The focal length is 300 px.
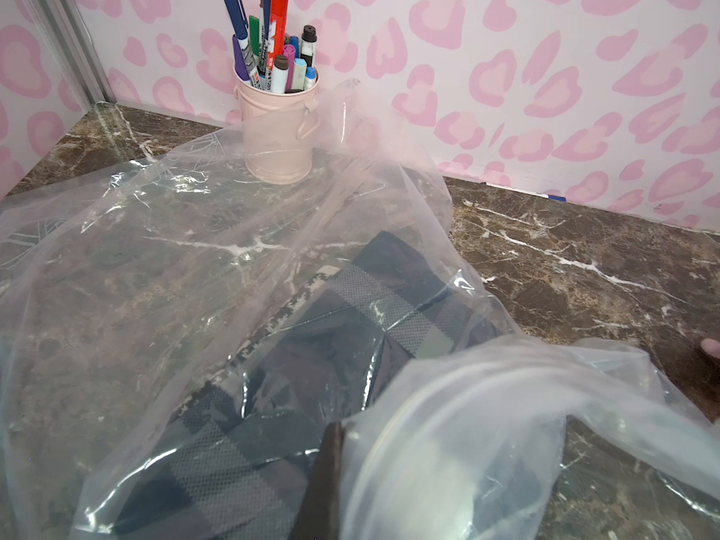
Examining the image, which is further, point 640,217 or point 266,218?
point 640,217

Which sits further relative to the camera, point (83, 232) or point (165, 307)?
point (83, 232)

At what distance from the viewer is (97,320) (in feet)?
0.870

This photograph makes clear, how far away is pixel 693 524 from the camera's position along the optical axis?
0.943 ft

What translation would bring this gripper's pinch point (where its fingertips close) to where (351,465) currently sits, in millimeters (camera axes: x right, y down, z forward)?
(3, -4, -19)

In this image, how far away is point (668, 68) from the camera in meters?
0.395

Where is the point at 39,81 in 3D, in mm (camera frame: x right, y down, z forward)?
(-416, -230, 367)

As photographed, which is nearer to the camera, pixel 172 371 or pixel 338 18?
pixel 172 371

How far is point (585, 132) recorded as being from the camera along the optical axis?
461mm

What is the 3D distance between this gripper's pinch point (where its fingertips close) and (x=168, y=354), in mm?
239

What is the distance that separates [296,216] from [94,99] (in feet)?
1.193

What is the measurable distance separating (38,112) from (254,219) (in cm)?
32.5

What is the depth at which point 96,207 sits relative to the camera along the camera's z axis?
326 millimetres

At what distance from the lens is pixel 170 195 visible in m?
0.355

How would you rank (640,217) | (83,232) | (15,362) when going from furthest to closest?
(640,217), (83,232), (15,362)

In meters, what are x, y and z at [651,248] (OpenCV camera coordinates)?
(0.451, -0.032, 0.494)

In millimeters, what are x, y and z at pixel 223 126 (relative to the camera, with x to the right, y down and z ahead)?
(-213, -210, 460)

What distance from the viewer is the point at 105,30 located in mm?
387

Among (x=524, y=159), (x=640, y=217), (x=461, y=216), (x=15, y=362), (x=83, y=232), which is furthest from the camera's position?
(x=640, y=217)

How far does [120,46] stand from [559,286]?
2.200 ft

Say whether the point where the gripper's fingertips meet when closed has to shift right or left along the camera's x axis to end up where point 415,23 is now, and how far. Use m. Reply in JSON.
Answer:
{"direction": "right", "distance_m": 0.072}

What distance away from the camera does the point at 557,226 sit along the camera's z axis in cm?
47.6

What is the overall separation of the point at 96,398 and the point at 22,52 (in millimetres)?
410

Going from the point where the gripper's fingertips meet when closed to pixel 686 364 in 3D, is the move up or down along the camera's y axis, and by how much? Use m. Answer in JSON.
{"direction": "down", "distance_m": 0.055}

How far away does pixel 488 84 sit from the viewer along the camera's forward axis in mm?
419

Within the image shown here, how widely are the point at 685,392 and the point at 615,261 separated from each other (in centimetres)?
17.1
